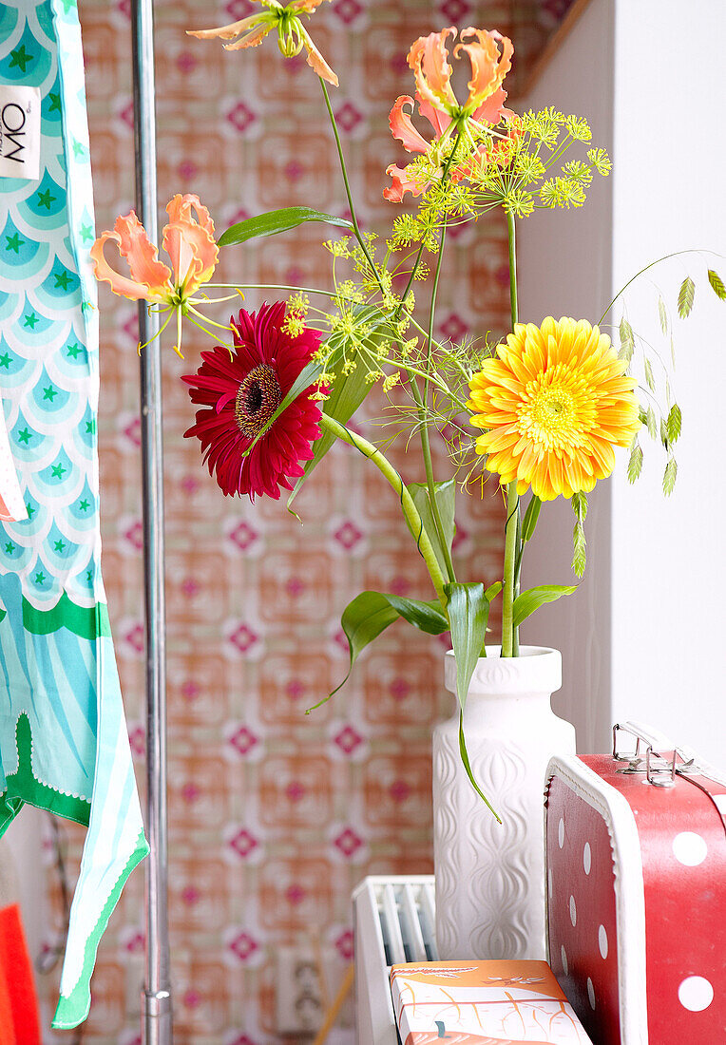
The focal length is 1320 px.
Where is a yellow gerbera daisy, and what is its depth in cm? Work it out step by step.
Location: (553, 408)
Edge pixels: (540, 498), (567, 320)
Span in the image = sqrt((567 - 540)**2 + (498 - 320)**2) = 180 px
True span ~ 10.6 cm
Depth = focal length * true span / span in the image = 1320 * 10.6 / 180 = 77.7 cm
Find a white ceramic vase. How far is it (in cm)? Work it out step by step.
Location: (515, 790)
Edge pixels: (481, 957), (525, 646)
Span in the image = sqrt((525 - 481)**2 + (957 - 646)**2) = 314 px
True span ~ 20.8 cm
Depth = focal length * true span / span in the image = 1320 * 20.8 / 314 = 87.4 cm
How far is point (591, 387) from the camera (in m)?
0.776
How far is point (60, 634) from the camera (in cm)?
84.9
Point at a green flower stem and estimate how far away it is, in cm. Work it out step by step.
Location: (427, 379)
Edge pixels: (448, 577), (458, 132)
Span in the image = sqrt((458 - 448)**2 + (577 - 132)**2) = 445 px
True span ~ 29.6 cm
Depth = focal length * true span / span in the image = 1320 * 29.6 / 445 = 87.8 cm
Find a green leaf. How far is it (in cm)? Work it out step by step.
Location: (339, 394)
Edge pixels: (290, 509), (372, 306)
Span in the image = sqrt((372 - 290)**2 + (509 - 306)**2) = 219 px
True span ~ 14.3 cm
Depth = focal length * true span / span in the image = 1320 * 14.3 / 219 = 86.2 cm
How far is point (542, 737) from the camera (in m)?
0.875
